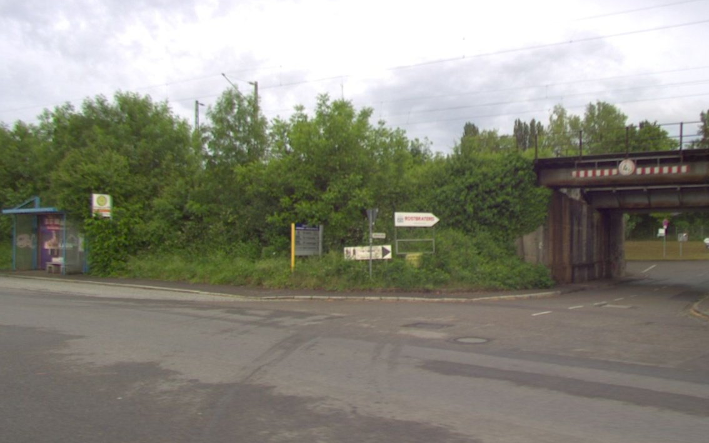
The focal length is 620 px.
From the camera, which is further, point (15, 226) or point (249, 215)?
point (15, 226)

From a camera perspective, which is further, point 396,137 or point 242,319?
point 396,137

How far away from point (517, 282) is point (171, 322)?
15310 mm

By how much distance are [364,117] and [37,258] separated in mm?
19404

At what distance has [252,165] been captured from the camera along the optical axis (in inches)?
900

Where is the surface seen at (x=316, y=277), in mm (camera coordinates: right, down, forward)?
(-1207, 1785, 20775)

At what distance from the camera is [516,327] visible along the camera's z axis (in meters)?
10.9

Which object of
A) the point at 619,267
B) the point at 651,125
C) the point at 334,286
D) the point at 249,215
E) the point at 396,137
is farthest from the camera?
the point at 651,125

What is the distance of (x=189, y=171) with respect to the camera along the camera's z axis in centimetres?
2770

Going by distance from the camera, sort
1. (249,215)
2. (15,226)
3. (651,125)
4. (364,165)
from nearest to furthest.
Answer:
(364,165)
(249,215)
(15,226)
(651,125)

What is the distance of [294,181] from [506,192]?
9.29 metres

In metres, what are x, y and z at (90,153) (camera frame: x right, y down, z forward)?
(-11.25, -2.85, 28.35)

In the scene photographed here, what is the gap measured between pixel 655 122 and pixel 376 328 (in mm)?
65284

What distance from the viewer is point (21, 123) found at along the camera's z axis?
119 ft

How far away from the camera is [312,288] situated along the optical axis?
20.5m

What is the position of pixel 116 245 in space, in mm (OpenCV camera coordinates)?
(-9735, 972, 26995)

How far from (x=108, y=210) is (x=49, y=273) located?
4752 mm

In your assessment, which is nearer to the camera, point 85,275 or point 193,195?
point 193,195

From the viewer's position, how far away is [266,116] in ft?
91.2

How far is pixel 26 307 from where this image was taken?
15499 mm

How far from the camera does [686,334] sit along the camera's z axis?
390 inches

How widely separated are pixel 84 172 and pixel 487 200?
17078 mm

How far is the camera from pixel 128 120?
34374 millimetres
